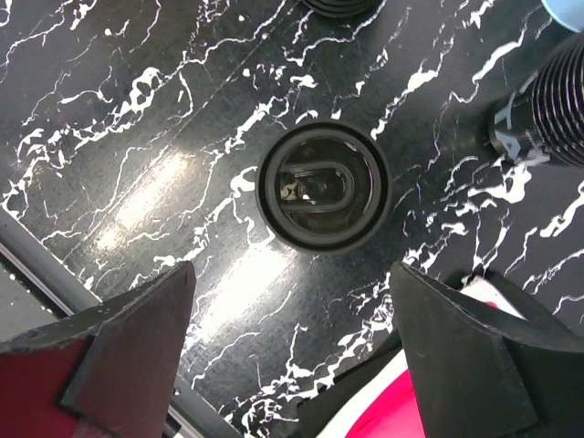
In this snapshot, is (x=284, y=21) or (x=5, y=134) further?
(x=5, y=134)

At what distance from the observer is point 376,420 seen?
29.2 centimetres

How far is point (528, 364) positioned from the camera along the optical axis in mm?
61

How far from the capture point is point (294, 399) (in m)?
0.342

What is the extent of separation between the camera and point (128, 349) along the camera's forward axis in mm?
90

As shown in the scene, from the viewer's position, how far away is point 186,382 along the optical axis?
34.8 cm

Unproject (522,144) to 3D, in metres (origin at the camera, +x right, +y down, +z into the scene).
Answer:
(0.164, -0.057, 0.256)

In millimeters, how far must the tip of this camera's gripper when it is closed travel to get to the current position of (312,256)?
184

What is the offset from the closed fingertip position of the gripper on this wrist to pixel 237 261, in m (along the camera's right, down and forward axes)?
(-0.053, 0.017, 0.188)

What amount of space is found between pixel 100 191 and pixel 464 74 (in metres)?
0.352

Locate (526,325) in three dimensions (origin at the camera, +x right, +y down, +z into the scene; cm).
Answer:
(5.3, 2.4, 8.1)

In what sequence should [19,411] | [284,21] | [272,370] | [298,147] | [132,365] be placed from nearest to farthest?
1. [19,411]
2. [132,365]
3. [298,147]
4. [284,21]
5. [272,370]

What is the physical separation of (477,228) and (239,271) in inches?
8.72

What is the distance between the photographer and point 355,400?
12.65 inches

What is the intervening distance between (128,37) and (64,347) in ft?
1.139

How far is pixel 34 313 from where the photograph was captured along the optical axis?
13.83 inches

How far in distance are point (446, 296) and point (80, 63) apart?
1.243ft

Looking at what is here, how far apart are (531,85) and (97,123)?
36.1 centimetres

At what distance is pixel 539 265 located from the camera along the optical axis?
1.048ft

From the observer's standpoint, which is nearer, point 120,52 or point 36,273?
point 120,52

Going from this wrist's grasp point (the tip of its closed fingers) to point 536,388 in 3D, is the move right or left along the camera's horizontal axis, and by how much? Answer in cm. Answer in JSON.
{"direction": "right", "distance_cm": 4.2}

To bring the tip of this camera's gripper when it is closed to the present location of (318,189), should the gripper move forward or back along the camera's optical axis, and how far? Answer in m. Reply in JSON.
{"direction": "forward", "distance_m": 0.074}

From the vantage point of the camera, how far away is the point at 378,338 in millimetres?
333

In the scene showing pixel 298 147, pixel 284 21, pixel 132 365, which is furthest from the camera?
pixel 284 21

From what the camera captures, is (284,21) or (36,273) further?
(36,273)

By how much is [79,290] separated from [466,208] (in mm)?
377

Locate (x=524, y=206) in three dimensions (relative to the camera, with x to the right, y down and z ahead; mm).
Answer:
(205, -15, 317)
